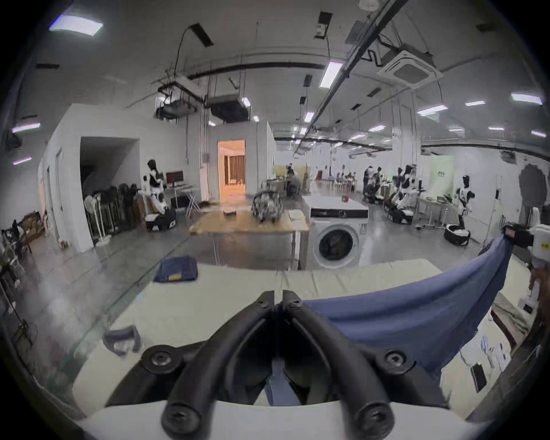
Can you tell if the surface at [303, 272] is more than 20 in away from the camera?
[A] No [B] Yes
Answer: B
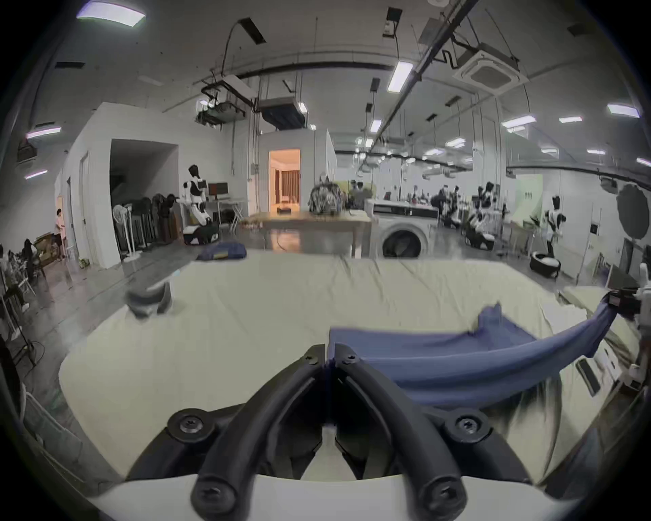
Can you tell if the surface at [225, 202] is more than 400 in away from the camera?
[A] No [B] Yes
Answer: A
